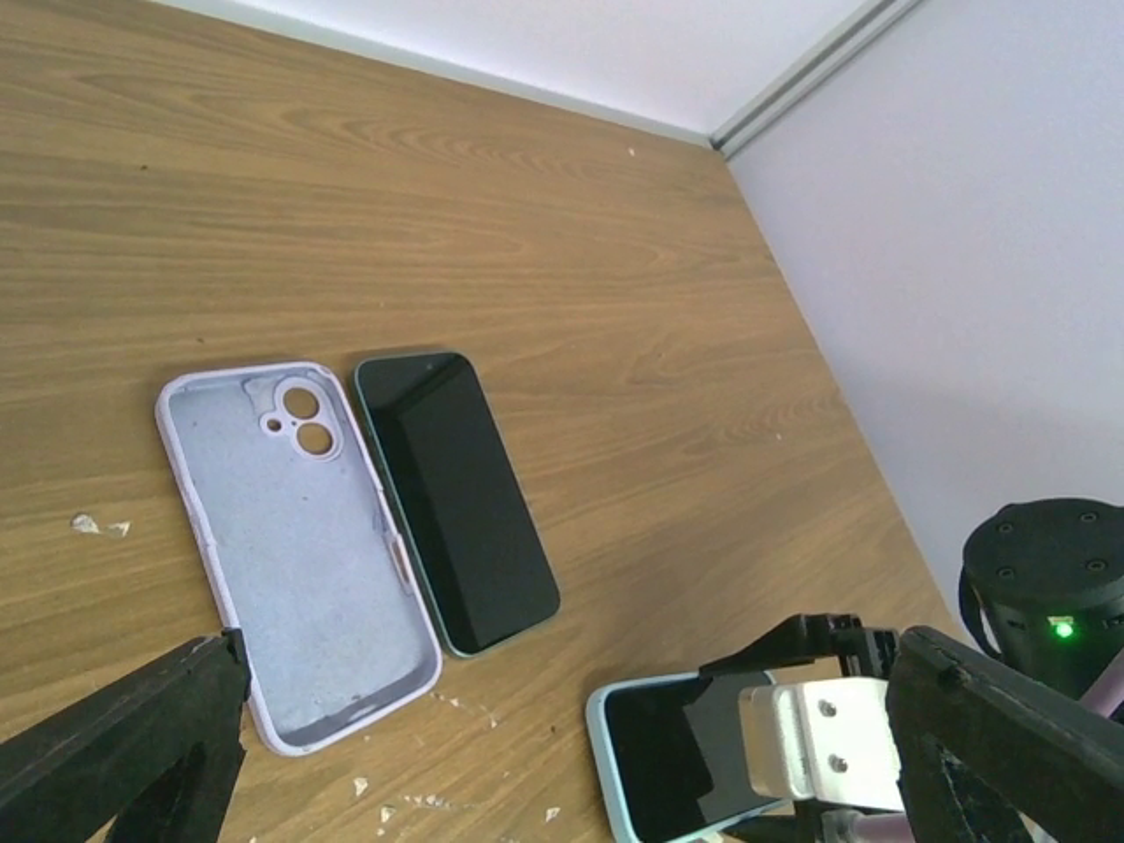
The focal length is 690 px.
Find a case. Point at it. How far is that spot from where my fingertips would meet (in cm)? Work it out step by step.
Where the fingertips would meet: at (564, 675), depth ≈ 9.5 cm
Case: at (299, 540), depth ≈ 27.9 cm
Ahead = object depth - fingertip depth = 27.9 - 9.5 = 18.4 cm
Right of the fingertips ≈ -10.6 cm
Down from the fingertips ≈ 1.1 cm
Straight-line distance = √(ahead² + right² + down²) = √(18.4² + (-10.6)² + 1.1²) = 21.3 cm
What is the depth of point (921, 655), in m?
0.085
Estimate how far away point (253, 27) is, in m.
0.380
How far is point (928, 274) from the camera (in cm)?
66.9
